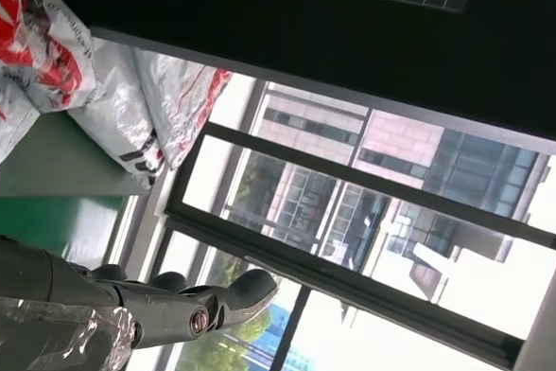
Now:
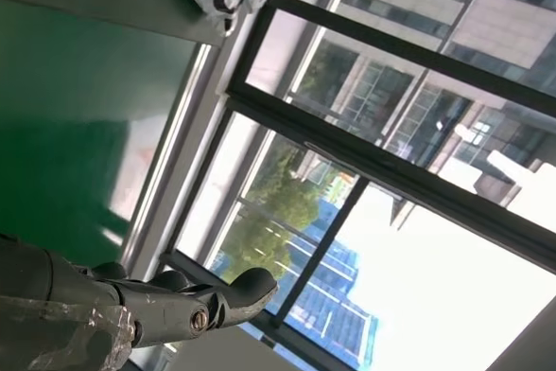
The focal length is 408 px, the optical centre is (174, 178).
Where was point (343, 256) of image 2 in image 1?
[301, 363]
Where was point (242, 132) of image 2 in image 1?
[187, 245]
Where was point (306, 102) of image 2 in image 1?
[243, 214]
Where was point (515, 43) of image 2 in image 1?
[413, 146]
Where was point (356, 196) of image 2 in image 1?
[304, 299]
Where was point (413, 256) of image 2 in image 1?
[369, 356]
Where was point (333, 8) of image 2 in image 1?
[255, 130]
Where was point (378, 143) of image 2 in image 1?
[314, 249]
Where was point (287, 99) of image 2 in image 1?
[225, 214]
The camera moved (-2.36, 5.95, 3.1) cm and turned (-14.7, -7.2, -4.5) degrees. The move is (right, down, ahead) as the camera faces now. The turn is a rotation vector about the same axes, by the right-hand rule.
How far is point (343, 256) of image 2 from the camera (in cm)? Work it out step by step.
Same point in image 1: (301, 363)
Lens distortion: small
Without the rotation = (301, 363) rotated by (14.7, 7.2, 4.5) degrees = (336, 264)
Shift in y = 264 − 256 = 8 px, too small to triangulate
Depth ≈ 239.5 cm
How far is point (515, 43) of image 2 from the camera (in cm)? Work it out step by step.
Same point in image 1: (413, 146)
Lens distortion: small
Without the rotation = (413, 146) rotated by (14.7, 7.2, 4.5) degrees = (510, 52)
Shift in y = 52 − 43 = 9 px, too small to triangulate
Depth ≈ 187.3 cm
